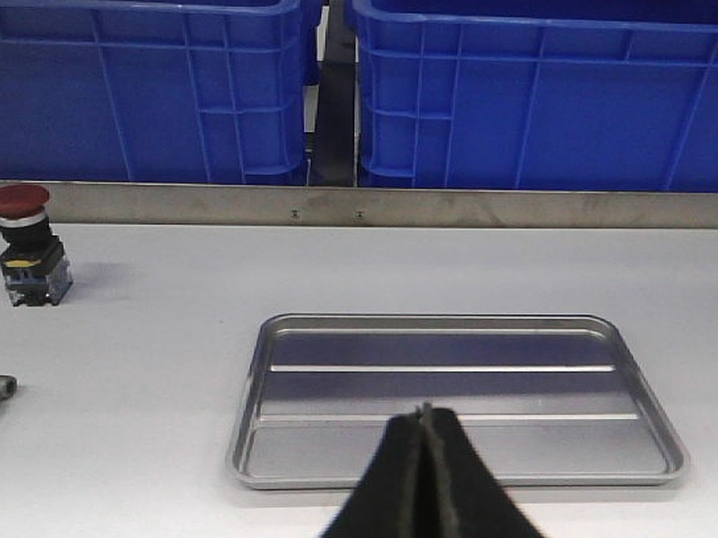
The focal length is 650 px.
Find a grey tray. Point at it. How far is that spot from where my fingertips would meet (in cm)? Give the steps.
Where the fingertips would meet: at (427, 462), depth ~ 11.7 cm
Grey tray: at (554, 403), depth ~ 38.2 cm
Ahead = object depth - fingertip depth = 38.2 - 11.7 = 26.5 cm
Right of the fingertips ~ 8.1 cm
Down from the fingertips ~ 3.8 cm
Total distance = sqrt(ahead**2 + right**2 + down**2) = sqrt(26.5**2 + 8.1**2 + 3.8**2) = 28.0 cm
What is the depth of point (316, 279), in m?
0.50
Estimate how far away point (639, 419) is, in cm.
37.3
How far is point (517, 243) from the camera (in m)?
0.56
